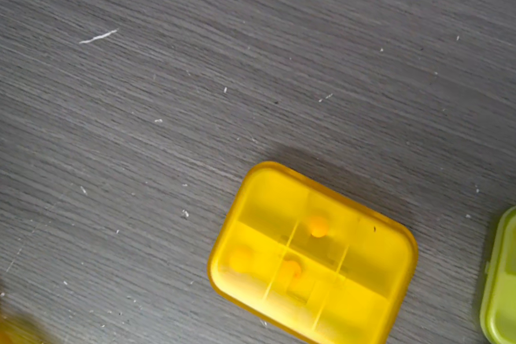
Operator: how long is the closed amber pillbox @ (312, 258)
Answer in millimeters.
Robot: about 97 mm
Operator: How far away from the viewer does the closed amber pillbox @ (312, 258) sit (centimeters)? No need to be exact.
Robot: about 20 cm
